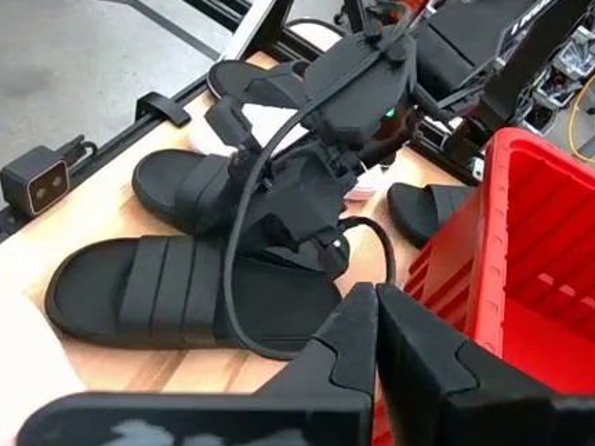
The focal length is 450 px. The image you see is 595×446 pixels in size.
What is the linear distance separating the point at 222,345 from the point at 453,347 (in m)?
0.351

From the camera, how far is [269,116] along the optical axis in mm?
544

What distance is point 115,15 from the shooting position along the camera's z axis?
6.374ft

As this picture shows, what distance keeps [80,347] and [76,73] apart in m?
1.576

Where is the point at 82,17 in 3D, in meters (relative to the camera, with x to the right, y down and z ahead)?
(-0.872, -0.837, 1.860)

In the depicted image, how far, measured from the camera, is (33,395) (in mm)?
292

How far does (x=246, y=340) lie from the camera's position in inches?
14.58

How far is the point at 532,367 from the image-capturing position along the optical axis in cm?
51.1

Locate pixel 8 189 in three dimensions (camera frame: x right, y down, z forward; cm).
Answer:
(-24.2, -2.8, 38.9)

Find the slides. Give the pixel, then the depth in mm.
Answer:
(260, 304), 418 mm

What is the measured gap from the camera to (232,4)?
70.3cm

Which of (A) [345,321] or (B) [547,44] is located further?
(B) [547,44]

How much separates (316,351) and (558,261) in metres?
0.530

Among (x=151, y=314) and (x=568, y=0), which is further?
(x=568, y=0)

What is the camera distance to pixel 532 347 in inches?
20.80

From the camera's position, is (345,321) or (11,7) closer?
(345,321)

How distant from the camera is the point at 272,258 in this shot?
44.8cm

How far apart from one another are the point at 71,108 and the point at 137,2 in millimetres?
743
